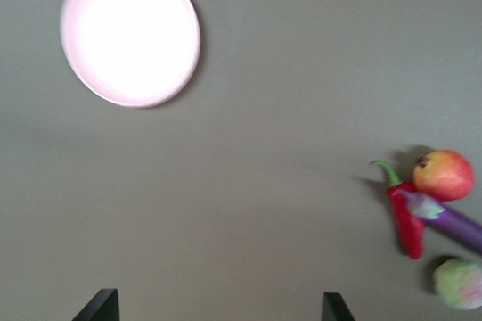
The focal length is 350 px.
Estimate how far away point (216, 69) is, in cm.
52.0
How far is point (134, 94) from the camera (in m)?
0.522
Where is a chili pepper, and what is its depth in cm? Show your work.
Position in the image: (409, 226)
Edges: (389, 165), (421, 254)
Apparent size = √((421 - 389)² + (254 - 165)²) = 95 px
Real size ≈ 15.4 cm
Distance from the camera = focal length · real size / apparent size = 350 · 15.4 / 95 = 56.7 cm
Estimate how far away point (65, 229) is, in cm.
59.4
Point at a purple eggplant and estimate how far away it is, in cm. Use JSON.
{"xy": [438, 215], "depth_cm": 49.2}
